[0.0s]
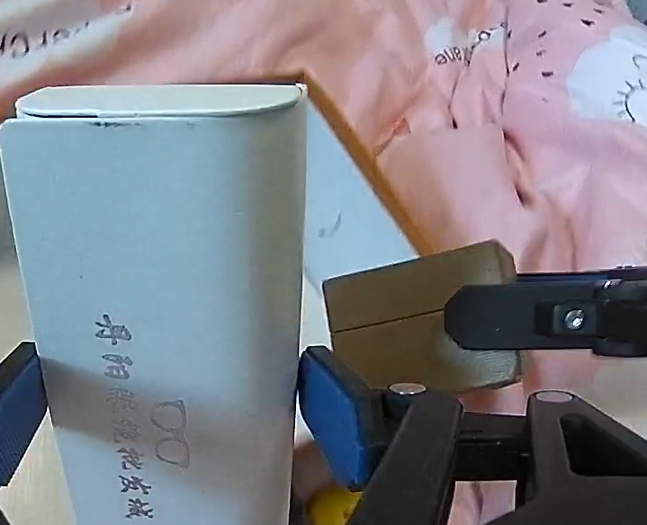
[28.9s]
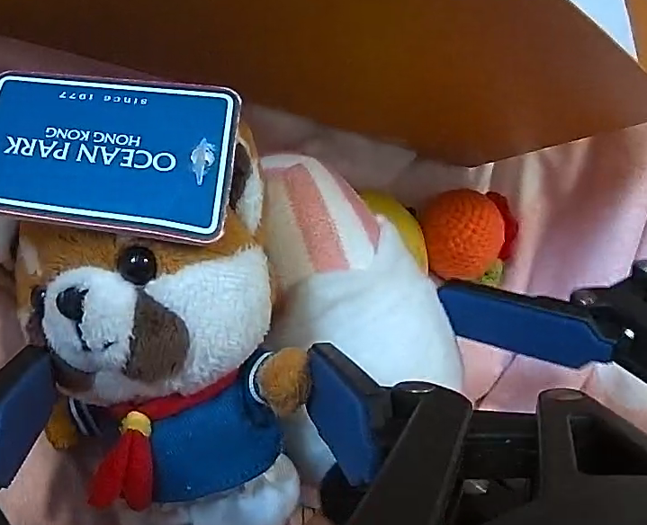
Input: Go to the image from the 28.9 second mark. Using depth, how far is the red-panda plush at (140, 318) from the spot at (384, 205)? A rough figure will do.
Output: roughly 17 centimetres
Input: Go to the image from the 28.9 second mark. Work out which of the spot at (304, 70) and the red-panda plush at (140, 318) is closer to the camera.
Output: the red-panda plush at (140, 318)
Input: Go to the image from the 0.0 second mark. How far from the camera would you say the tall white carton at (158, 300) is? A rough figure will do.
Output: roughly 12 centimetres
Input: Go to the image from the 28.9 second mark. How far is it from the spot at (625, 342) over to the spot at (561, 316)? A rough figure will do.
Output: roughly 2 centimetres
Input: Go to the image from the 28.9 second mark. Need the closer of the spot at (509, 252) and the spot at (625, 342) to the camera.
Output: the spot at (625, 342)
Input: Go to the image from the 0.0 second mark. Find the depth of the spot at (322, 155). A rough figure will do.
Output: roughly 45 centimetres
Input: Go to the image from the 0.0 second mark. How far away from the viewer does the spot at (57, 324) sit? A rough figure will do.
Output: roughly 12 centimetres
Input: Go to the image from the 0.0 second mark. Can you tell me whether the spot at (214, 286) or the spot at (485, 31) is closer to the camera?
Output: the spot at (214, 286)
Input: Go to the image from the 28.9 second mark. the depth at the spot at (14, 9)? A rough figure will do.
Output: roughly 16 centimetres
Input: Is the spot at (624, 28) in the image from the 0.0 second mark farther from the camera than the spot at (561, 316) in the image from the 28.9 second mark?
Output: yes
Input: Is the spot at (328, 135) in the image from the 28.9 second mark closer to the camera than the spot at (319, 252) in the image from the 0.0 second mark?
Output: yes
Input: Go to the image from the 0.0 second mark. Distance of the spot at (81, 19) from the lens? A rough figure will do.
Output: roughly 50 centimetres
